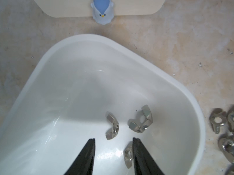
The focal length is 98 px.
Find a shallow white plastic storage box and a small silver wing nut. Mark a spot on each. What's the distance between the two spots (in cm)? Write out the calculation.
Shallow white plastic storage box: pixel (86, 37), depth ~ 8.7 cm
Small silver wing nut: pixel (128, 155), depth ~ 14.3 cm
Difference in the image plane ~ 14.2 cm
Depth difference = 14.3 - 8.7 = 5.6 cm
Distance = sqrt(difference in the image plane**2 + depth difference**2) = sqrt(14.2**2 + 5.6**2) = 15.3 cm
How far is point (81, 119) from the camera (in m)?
0.15
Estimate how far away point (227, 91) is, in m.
0.15
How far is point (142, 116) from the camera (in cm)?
14.9
